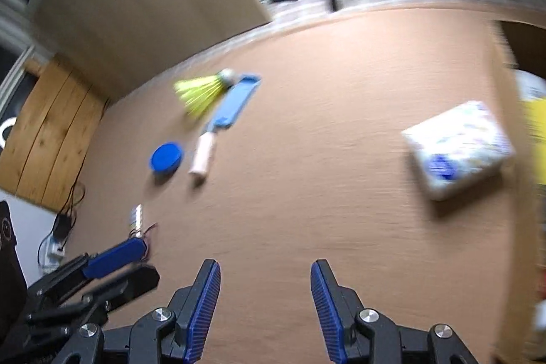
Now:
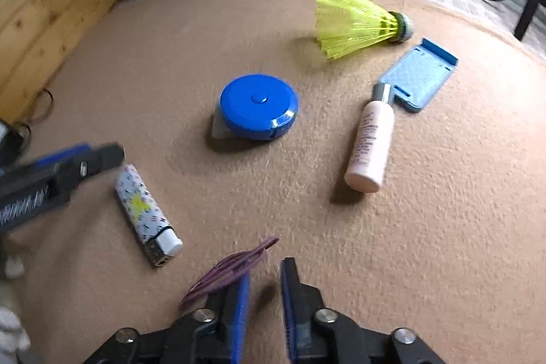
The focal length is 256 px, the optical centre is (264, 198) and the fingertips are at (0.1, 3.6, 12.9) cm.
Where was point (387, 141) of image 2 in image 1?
[210, 149]
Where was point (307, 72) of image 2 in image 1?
[188, 130]
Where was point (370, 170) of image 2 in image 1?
[195, 169]
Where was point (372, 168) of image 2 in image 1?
[199, 165]
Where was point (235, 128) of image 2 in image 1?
[159, 172]
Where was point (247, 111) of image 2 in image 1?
[159, 163]
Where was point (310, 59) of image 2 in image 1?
[190, 121]
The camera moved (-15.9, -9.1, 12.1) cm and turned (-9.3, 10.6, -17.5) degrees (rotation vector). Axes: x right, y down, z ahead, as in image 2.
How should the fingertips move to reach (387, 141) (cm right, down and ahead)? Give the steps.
In image 1: (210, 149)
Lens distortion: large, but it mostly cancels out here
Without the rotation = (210, 149) rotated by (9.3, -10.6, 17.5) degrees = (181, 77)
Disparity in x = 181 - 387 = -206 px
Pixels from centre = 181 - 264 = -83 px
Depth = (focal length · move right - pixels from centre · move ahead) / disparity = (256 · (-15.9) - (-83) · 12.1) / (-206) = (-4070.4 - (-1004.3)) / (-206) = -3066.1 / (-206) = 14.9 cm
Right of the camera ≈ 8.0 cm
Down from the camera ≈ -3.7 cm
From the fingertips = (right, down, depth) - fingertips = (8.0, -3.7, 14.9) - (0.1, 3.6, 12.9) = (7.9, -7.3, 2.0) cm
If I closed now, would that point be between the fingertips? no
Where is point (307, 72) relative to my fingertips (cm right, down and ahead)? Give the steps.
In image 1: (188, 130)
Lens distortion: large, but it mostly cancels out here
Without the rotation = (188, 130) rotated by (9.3, -10.6, 17.5) degrees = (161, 46)
Disparity in x = 161 - 307 = -146 px
Pixels from centre = 161 - 264 = -103 px
Depth = (focal length · move right - pixels from centre · move ahead) / disparity = (256 · (-15.9) - (-103) · 12.1) / (-146) = (-4070.4 - (-1246.3)) / (-146) = -2824.1 / (-146) = 19.3 cm
Right of the camera ≈ 3.6 cm
Down from the camera ≈ -10.5 cm
From the fingertips = (right, down, depth) - fingertips = (3.6, -10.5, 19.3) - (0.1, 3.6, 12.9) = (3.5, -14.1, 6.4) cm
If I closed now, would that point be between the fingertips? no
